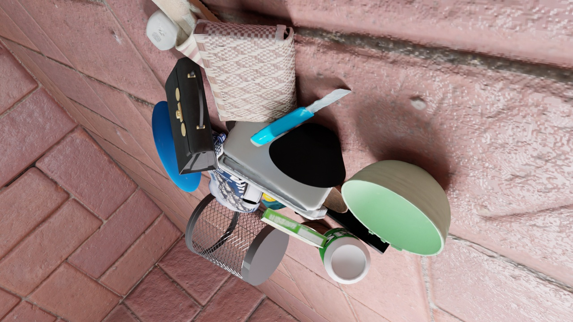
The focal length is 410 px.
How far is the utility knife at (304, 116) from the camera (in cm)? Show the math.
Edge pixels: (252, 144), (342, 89)
True span across the view ≈ 15.3 cm
Span in the image = √((342 - 252)² + (144 - 89)²) = 105 px
Distance = focal length · true span / span in the image = 410 · 15.3 / 105 = 59.7 cm
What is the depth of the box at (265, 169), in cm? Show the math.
Edge pixels: (227, 136), (328, 194)
True span across the view ≈ 20.5 cm
Span in the image = √((328 - 227)² + (194 - 136)²) = 116 px
Distance = focal length · true span / span in the image = 410 · 20.5 / 116 = 72.5 cm
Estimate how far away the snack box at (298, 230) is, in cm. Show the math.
Edge pixels: (262, 214), (325, 243)
True span across the view ≈ 14.5 cm
Span in the image = √((325 - 262)² + (243 - 214)²) = 69 px
Distance = focal length · true span / span in the image = 410 · 14.5 / 69 = 86.2 cm
